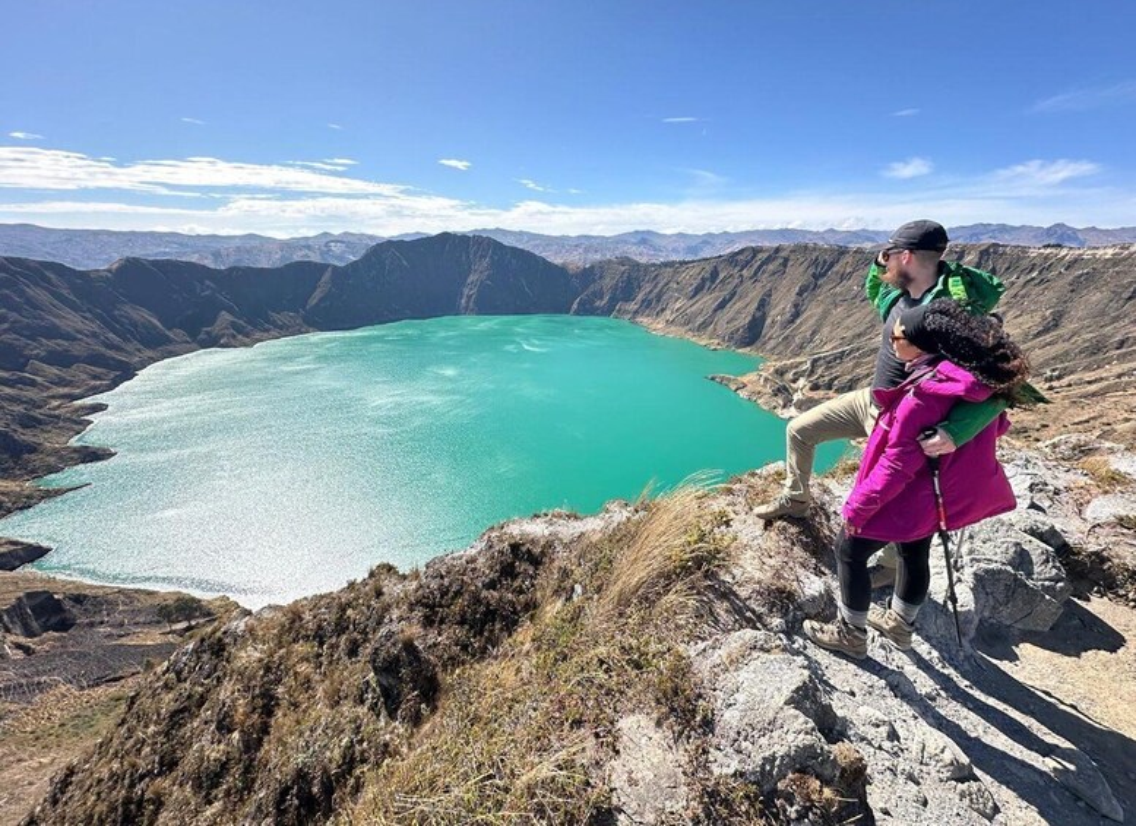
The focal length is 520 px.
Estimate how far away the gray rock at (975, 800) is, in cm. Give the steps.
Edges: (958, 783), (993, 819)
Actual size ≈ 33.2 cm
Size in pixels = √((993 - 958)² + (819 - 783)²) = 50 px
Distance = focal length × actual size / size in pixels = 520 × 33.2 / 50 = 345.3 cm
